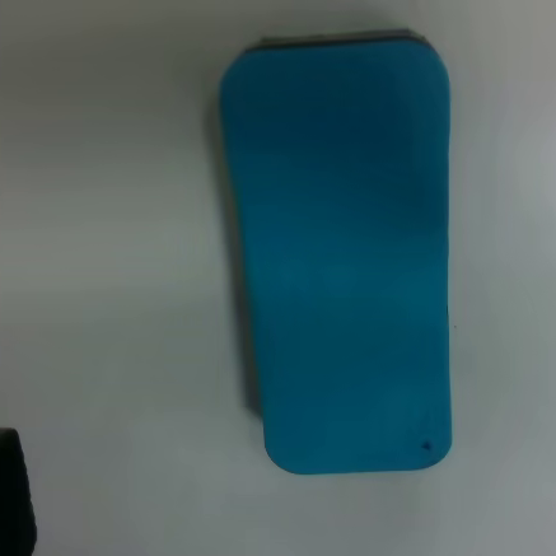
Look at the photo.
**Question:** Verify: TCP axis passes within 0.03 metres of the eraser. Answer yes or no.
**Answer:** Yes

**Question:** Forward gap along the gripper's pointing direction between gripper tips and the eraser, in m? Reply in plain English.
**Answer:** The eraser is 0.078 metres ahead.

